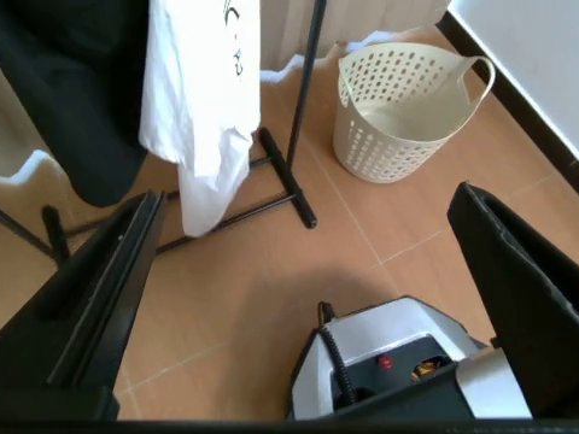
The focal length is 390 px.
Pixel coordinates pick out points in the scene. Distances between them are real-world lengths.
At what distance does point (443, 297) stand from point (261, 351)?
60.3 cm

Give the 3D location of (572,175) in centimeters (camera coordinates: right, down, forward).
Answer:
(104.3, -15.4, 146.5)

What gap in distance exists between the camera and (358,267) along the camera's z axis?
4.201ft

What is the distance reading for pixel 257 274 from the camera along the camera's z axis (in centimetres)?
123.8

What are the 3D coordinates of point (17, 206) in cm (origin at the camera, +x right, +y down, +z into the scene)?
(-84.5, -3.2, 118.2)

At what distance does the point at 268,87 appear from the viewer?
153.1 centimetres

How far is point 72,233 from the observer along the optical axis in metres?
1.14

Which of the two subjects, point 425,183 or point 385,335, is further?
point 425,183

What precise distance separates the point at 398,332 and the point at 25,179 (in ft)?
3.97

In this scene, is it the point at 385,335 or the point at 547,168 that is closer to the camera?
the point at 385,335

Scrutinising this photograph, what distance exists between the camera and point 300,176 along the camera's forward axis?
4.588 ft

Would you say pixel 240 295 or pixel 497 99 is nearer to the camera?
pixel 240 295

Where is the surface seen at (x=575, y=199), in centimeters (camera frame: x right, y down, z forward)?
(106.0, -6.5, 147.0)

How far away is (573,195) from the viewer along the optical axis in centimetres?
147.7

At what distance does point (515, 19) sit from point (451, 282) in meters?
0.99

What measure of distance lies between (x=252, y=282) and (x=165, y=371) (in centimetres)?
35.7

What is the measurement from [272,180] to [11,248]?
856mm

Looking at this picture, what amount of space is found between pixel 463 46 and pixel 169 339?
5.382 feet

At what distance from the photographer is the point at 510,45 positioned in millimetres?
1491

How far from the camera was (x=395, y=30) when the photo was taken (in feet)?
5.41

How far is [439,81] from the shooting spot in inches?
51.30
